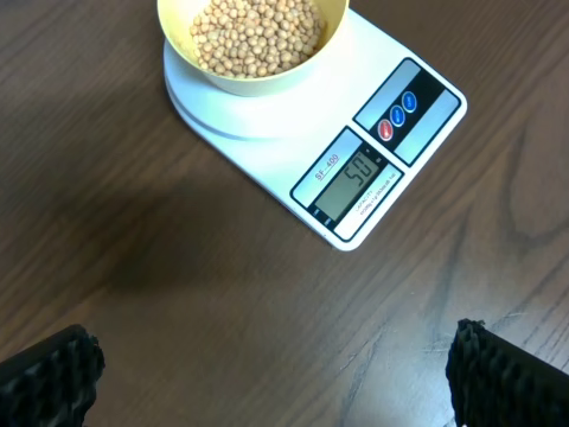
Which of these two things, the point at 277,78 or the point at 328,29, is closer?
the point at 277,78

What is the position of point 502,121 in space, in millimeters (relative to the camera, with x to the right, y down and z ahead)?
(169, -72, 302)

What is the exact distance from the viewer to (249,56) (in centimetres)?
26.1

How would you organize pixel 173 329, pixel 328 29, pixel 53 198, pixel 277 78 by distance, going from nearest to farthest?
pixel 277 78
pixel 328 29
pixel 173 329
pixel 53 198

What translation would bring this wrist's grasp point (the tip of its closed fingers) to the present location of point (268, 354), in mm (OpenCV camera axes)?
(-8, 66, 177)

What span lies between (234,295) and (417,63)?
22.2cm

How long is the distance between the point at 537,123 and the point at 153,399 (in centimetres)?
35.3

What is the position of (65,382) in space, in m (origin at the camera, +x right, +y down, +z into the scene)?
(-0.049, 0.038, 0.085)

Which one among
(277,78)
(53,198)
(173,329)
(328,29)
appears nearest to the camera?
(277,78)

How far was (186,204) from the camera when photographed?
296 millimetres

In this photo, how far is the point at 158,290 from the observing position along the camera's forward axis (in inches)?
11.15

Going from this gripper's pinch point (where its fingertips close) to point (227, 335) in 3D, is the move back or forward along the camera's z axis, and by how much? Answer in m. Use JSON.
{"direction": "forward", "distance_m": 0.180}

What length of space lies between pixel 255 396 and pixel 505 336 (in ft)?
0.590

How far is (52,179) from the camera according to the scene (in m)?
0.303

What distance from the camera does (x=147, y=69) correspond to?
321 mm

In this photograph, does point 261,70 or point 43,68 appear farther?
point 43,68

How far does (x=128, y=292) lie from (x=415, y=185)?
23.0 centimetres

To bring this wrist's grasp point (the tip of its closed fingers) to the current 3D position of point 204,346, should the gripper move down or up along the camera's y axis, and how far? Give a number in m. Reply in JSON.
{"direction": "down", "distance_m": 0.062}

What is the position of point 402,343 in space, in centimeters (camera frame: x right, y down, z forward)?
(8.3, 9.1, 27.1)

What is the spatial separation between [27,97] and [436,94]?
1.092 feet

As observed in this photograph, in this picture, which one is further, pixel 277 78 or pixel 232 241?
pixel 232 241

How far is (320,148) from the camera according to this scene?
0.915ft

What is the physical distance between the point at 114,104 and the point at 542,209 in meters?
0.344

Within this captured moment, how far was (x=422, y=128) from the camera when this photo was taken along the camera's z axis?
0.286m

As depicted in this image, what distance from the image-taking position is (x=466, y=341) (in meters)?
0.095

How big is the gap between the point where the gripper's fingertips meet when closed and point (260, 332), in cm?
18.8

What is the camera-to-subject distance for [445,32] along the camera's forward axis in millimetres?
319
